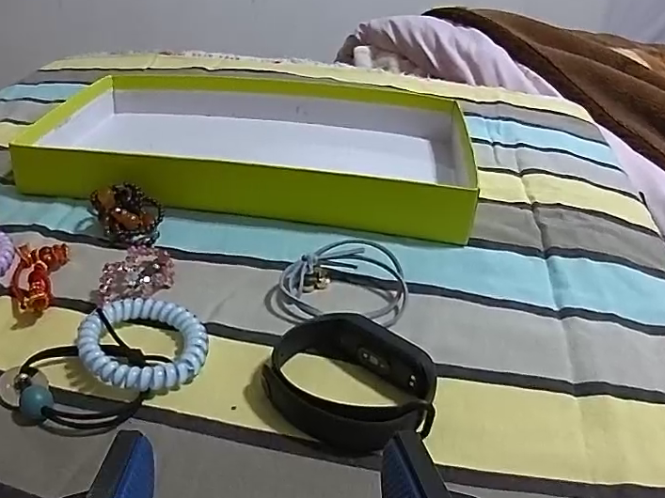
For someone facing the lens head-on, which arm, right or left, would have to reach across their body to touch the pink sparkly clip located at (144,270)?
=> Left
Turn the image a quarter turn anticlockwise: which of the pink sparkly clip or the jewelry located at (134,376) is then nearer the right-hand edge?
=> The jewelry
